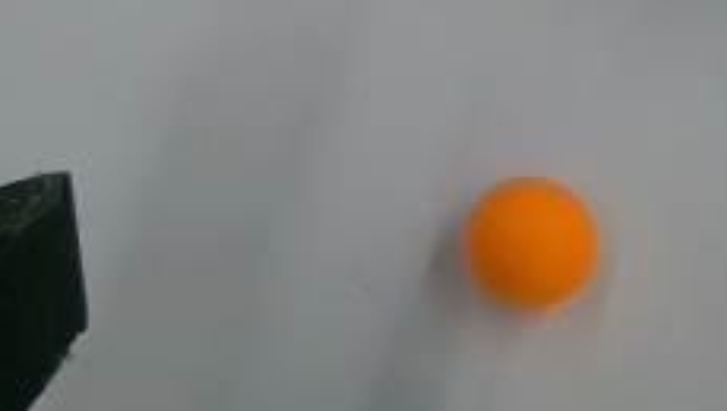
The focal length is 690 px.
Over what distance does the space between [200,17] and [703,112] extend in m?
0.203

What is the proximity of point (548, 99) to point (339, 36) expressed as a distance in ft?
0.285

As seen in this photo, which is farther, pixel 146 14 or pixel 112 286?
pixel 146 14

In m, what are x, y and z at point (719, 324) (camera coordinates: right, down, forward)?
(0.113, 0.037, 0.222)

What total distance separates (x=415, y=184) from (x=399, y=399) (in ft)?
0.245

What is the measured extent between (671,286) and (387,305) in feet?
0.308

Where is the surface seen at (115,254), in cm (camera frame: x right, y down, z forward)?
(-9.4, 1.8, 26.0)

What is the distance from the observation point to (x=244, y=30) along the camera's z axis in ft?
0.930

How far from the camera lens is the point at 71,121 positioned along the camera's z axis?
0.925 ft

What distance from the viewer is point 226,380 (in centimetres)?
24.0

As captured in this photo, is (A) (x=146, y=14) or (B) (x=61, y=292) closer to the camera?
(B) (x=61, y=292)

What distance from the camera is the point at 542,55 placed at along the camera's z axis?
0.855 ft

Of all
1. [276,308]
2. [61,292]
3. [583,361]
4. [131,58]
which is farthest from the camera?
[131,58]

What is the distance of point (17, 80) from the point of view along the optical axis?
29.2 cm

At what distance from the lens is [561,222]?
0.664 ft

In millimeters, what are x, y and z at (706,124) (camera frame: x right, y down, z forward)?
(122, -29, 243)

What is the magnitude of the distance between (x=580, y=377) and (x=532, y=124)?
89mm

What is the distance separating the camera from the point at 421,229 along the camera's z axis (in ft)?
0.809

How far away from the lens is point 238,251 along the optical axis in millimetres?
254

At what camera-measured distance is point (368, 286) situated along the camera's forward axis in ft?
0.797

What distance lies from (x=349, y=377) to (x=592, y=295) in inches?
3.36

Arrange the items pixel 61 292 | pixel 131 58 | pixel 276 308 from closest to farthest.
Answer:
pixel 61 292 → pixel 276 308 → pixel 131 58
